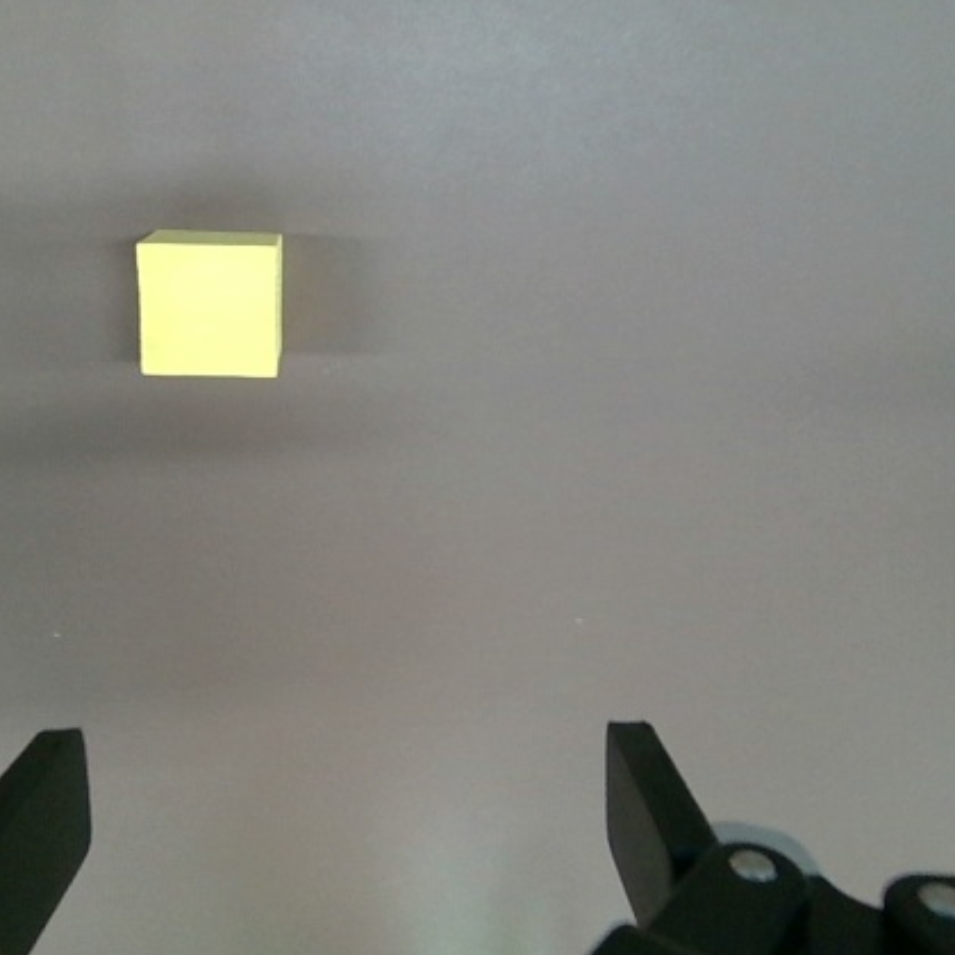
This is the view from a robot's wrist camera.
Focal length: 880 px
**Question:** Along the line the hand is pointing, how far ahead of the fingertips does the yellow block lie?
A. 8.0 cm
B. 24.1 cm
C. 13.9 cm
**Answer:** B. 24.1 cm

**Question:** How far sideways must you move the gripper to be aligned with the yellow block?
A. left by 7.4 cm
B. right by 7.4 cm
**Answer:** A. left by 7.4 cm

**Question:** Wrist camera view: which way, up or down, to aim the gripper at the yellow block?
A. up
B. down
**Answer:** A. up

